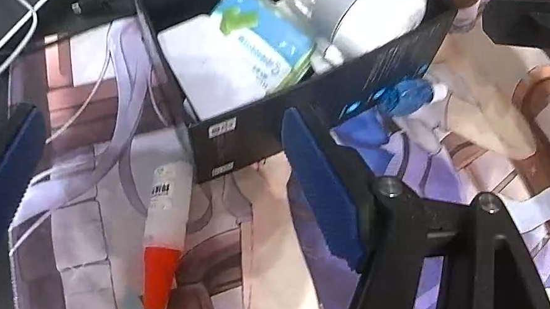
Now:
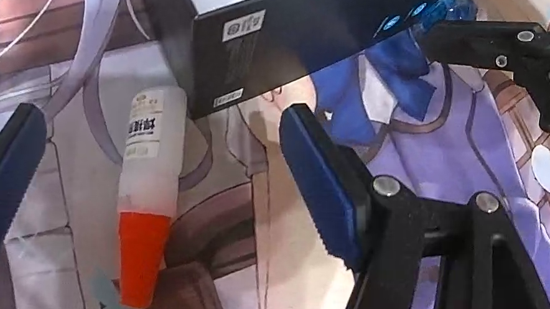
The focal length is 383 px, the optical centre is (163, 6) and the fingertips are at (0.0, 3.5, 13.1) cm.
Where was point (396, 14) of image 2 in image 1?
[355, 101]
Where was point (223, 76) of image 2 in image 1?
[215, 157]
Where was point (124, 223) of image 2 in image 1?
[147, 255]
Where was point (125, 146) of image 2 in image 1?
[149, 202]
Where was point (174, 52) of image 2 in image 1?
[185, 136]
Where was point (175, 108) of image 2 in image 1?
[184, 176]
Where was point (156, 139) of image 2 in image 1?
[170, 198]
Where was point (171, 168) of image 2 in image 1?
[181, 217]
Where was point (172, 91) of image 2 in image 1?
[183, 165]
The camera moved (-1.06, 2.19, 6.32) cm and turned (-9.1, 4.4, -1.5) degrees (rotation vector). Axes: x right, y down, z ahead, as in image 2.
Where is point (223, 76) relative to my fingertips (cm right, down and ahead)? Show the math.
Match in image 1: (215, 157)
Lens distortion: small
Corrected for the turn = (215, 157) rotated by (9.1, -4.4, 1.5) degrees = (181, 90)
Disparity in x = 181 − 223 = -42 px
Pixels from centre = 181 − 163 = 18 px
Depth = (focal length × move right − pixels from centre × move ahead) ÷ disparity = (383 × (-1.06) − 18 × 6.32) ÷ (-42) = (-405.98 − 113.76) ÷ (-42) = -519.74 ÷ (-42) = 12.4 cm
Right of the camera = (x − centre x) × depth ÷ focal length = (223 − 163) × 12.4 ÷ 383 = 1.9 cm
Down from the camera = (y − centre y) × depth ÷ focal length = (76 − 6) × 12.4 ÷ 383 = 2.3 cm
Offset = (right, down, depth) − fingertips = (1.9, 2.3, 12.4) − (0.0, 3.5, 13.1) = (1.9, -1.2, -0.7) cm
Between the fingers? maybe
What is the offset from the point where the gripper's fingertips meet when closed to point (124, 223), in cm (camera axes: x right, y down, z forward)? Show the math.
Match in image 1: (147, 255)
Lens distortion: too large to triangulate
Estimated depth ≈ 11.7 cm
Right of the camera ≈ -1.4 cm
Down from the camera ≈ 7.5 cm
Offset = (right, down, depth) − fingertips = (-1.4, 7.5, 11.7) − (0.0, 3.5, 13.1) = (-1.4, 4.0, -1.4) cm
Between the fingers? no
